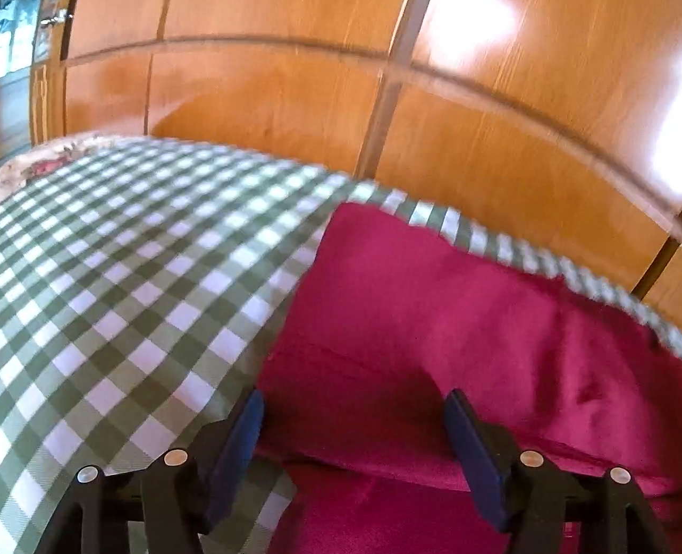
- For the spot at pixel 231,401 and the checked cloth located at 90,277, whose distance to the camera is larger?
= checked cloth located at 90,277
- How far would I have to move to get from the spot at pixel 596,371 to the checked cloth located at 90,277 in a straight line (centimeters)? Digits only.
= 31.6
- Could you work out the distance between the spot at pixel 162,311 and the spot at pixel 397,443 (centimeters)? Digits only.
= 13.2
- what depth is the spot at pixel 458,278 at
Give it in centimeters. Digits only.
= 18.1
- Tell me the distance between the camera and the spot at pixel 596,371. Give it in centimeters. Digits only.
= 14.4
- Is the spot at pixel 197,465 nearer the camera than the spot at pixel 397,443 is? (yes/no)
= yes
